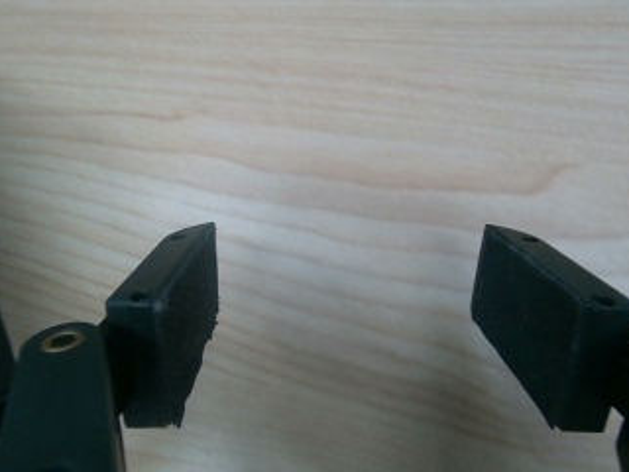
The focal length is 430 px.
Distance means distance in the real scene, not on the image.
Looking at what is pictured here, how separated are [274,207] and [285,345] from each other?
0.149 feet

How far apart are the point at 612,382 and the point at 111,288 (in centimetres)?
13.2

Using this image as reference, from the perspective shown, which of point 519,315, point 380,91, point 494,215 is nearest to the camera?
point 519,315

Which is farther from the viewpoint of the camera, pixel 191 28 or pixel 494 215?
pixel 191 28

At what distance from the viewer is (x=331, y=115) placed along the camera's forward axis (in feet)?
0.51

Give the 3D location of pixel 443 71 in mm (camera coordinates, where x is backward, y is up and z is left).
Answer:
(-157, 60, -47)

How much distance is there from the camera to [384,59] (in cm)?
16.3

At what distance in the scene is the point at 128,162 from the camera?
0.16 metres

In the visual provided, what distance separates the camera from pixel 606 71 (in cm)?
14.8

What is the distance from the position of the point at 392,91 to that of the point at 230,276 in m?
0.09

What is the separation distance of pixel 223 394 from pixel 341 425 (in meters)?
0.03

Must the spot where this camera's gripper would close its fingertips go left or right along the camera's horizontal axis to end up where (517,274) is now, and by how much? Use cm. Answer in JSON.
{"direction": "right", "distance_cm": 3.3}

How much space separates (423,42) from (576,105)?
0.193 ft

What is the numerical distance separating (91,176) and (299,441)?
11.9 cm

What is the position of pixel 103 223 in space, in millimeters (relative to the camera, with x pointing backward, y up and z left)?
(-147, 4, 74)

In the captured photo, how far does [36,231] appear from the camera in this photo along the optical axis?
0.490 ft

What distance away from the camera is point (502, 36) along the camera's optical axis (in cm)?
16.1

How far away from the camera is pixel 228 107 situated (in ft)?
0.53

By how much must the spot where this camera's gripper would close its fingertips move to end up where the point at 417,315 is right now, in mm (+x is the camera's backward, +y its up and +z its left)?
(-7, -16, -23)

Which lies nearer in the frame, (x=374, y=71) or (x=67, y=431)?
(x=67, y=431)

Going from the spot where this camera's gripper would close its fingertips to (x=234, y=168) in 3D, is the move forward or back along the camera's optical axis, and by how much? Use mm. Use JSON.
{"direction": "forward", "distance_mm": 37}

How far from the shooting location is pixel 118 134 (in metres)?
0.16

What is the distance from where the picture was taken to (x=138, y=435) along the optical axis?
0.11m

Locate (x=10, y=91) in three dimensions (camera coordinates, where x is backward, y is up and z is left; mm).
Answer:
(-185, 64, 135)

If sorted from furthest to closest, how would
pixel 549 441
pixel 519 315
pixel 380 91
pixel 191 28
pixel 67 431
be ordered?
pixel 191 28 → pixel 380 91 → pixel 549 441 → pixel 519 315 → pixel 67 431

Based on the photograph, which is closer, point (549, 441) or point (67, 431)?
point (67, 431)

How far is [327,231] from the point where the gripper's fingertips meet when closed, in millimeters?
24
